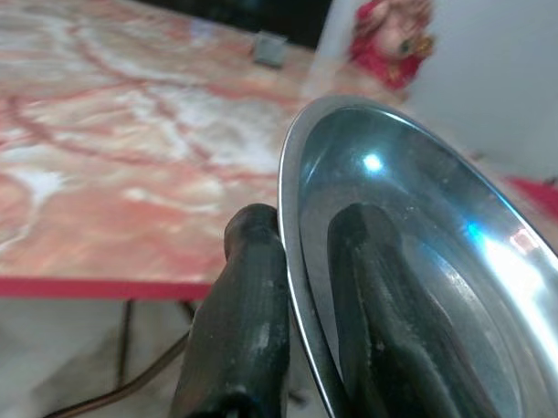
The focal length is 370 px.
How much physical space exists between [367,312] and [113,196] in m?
0.26

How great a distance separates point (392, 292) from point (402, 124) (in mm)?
141

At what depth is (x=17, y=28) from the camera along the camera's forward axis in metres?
0.50

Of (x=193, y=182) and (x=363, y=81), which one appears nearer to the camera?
(x=193, y=182)

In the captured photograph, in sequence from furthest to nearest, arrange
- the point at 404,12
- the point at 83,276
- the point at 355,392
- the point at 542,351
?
the point at 404,12 > the point at 83,276 > the point at 542,351 > the point at 355,392

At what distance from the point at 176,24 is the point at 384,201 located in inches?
30.29

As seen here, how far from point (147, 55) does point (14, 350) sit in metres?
0.76

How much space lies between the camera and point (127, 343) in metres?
0.81

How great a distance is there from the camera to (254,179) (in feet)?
1.18

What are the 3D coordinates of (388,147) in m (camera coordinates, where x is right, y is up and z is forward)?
(0.057, 0.032, 0.193)

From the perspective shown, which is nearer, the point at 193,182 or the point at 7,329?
the point at 193,182

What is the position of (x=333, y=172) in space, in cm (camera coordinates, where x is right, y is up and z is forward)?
(2.4, 1.7, 16.6)

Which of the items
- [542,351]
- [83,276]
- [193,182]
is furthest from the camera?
[193,182]

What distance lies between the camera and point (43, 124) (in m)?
0.33

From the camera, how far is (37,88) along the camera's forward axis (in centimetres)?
37.8

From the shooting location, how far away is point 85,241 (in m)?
0.24

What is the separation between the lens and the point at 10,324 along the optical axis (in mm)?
907

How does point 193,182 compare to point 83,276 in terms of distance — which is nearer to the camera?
point 83,276

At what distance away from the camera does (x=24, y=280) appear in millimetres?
207

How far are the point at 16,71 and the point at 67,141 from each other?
0.15m

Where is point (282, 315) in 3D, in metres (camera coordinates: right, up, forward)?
(0.001, -0.018, 0.063)

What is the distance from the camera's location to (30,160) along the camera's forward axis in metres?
0.28

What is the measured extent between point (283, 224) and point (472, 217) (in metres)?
0.16
